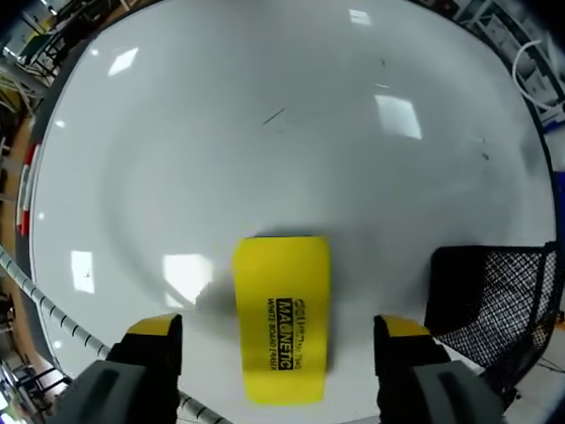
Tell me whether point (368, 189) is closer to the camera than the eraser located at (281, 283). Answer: no
